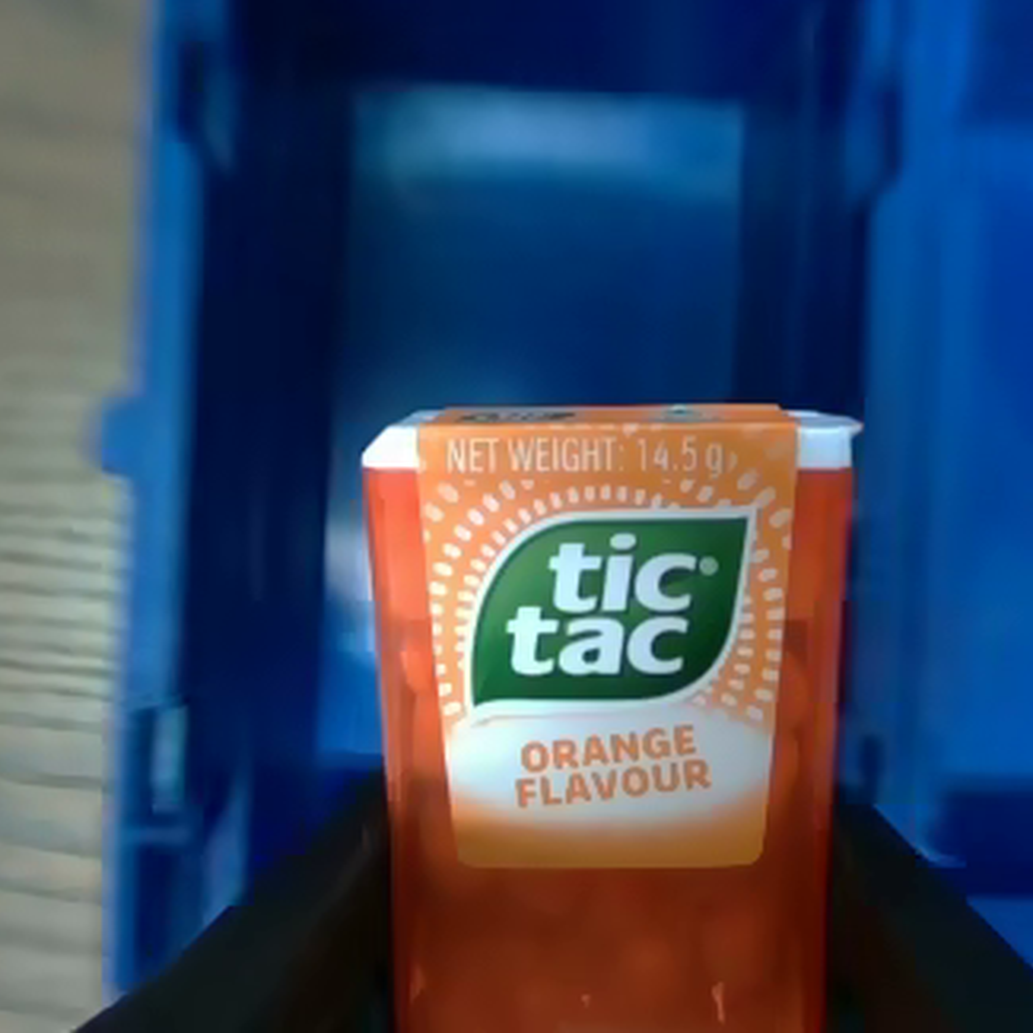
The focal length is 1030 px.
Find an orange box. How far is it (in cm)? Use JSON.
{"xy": [605, 541], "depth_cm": 7.6}
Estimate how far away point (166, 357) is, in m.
0.13
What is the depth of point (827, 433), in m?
0.07
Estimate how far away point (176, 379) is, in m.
0.13
